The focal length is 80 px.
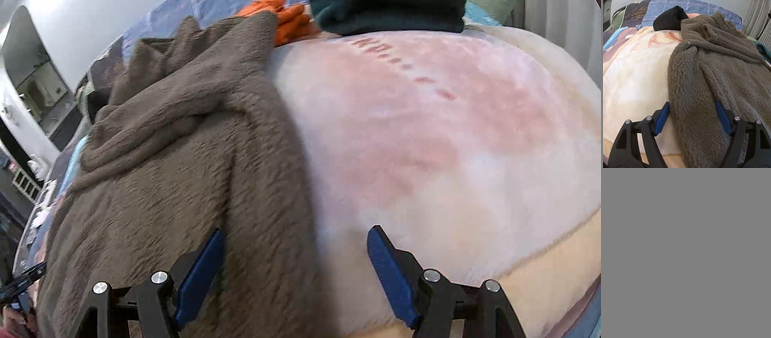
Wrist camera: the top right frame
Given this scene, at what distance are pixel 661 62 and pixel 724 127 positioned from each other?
0.17 m

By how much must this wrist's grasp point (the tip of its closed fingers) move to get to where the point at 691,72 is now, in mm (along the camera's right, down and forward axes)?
(-3, -51, 1)

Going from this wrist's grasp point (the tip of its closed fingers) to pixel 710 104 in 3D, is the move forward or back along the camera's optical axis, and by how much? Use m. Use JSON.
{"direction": "back", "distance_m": 0.025}

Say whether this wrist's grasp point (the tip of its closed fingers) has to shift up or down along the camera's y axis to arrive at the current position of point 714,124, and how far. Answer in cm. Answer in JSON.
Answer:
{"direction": "down", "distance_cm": 2.0}

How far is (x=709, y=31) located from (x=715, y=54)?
95mm

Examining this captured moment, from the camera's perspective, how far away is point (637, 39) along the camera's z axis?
306mm

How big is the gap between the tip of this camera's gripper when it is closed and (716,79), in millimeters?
59

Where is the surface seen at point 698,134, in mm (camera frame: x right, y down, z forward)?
(12, 59, 79)

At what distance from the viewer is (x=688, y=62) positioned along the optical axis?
138mm

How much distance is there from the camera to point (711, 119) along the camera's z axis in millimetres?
92

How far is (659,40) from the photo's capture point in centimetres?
25.1

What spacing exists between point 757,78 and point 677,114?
0.23m

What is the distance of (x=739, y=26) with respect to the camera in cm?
83.9

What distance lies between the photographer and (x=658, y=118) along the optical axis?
0.257ft

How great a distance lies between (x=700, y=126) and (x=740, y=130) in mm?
48

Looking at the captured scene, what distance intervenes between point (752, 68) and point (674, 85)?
284 millimetres

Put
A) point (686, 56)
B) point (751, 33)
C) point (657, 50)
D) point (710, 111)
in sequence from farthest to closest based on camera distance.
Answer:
point (751, 33) > point (657, 50) > point (686, 56) > point (710, 111)

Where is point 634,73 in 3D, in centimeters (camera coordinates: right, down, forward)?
(-12.4, -2.4, 15.5)

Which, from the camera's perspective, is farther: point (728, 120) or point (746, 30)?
point (746, 30)

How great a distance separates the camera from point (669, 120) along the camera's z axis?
0.333 ft

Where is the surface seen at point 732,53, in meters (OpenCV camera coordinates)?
(0.147, -0.100, 0.214)

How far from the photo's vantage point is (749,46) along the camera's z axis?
0.27m

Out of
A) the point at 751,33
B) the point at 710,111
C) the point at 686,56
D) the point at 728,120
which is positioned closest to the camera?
the point at 728,120

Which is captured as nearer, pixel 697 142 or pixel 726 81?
pixel 697 142

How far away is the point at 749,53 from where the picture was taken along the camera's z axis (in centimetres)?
22.2

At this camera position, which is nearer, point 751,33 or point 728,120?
point 728,120

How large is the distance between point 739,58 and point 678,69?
23.0 cm
